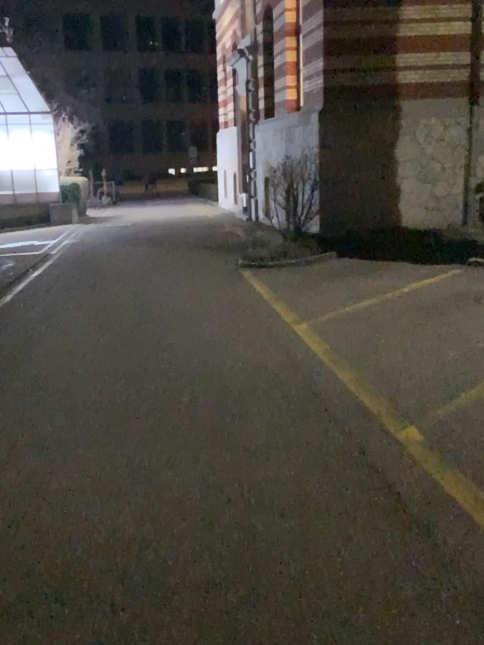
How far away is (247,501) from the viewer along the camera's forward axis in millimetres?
3664

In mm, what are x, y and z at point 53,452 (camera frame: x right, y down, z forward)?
(-1042, 721, 4409)

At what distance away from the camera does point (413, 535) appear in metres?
3.24

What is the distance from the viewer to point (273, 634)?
8.54 ft

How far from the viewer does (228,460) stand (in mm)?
4189

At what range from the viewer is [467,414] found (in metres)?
4.64

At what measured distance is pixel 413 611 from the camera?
2.70 metres

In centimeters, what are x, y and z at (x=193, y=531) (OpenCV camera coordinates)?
(-20, 89, 338)

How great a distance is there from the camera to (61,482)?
3978mm

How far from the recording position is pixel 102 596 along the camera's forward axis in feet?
9.49

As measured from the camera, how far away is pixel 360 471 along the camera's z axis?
394 centimetres

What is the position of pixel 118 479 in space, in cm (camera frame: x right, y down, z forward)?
(-62, 79, 400)
